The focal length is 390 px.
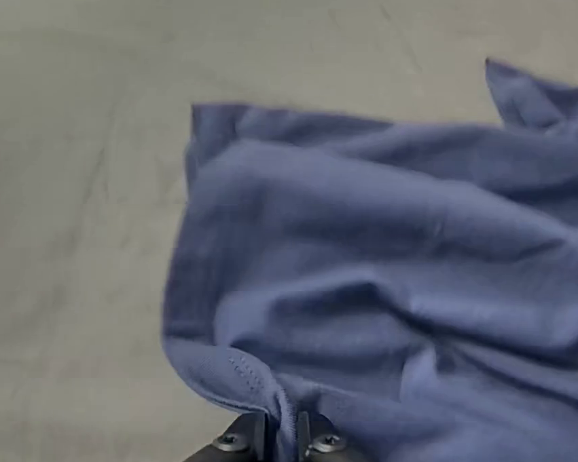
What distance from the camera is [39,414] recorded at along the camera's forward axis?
121mm

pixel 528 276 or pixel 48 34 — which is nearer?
pixel 528 276

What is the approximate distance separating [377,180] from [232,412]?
0.338 feet

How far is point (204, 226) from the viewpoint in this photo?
14.6 centimetres

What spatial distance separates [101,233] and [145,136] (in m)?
0.068

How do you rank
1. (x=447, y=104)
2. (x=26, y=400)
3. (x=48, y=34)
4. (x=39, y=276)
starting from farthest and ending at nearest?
1. (x=48, y=34)
2. (x=447, y=104)
3. (x=39, y=276)
4. (x=26, y=400)

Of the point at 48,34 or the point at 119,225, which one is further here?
the point at 48,34

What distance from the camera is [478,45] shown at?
0.312m

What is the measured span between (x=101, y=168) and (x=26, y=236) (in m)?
0.055

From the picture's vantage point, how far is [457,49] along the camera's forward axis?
301mm

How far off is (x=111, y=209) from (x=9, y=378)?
0.094 m

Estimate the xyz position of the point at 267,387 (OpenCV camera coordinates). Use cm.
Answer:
(-0.6, 4.9, 11.4)

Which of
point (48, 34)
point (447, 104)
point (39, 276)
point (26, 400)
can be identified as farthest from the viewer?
point (48, 34)

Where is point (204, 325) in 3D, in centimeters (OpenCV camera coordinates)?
(-3.2, 3.6, 14.1)

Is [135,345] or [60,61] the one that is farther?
[60,61]

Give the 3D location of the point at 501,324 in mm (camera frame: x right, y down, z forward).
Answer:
(81, 35, 131)

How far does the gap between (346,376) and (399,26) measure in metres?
0.312

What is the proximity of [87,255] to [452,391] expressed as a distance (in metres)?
0.165

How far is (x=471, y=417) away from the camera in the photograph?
4.80 inches

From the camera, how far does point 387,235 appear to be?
146 millimetres

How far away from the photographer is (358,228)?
146 mm

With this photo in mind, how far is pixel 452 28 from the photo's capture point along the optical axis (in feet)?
1.077

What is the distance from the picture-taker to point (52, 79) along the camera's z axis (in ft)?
0.814
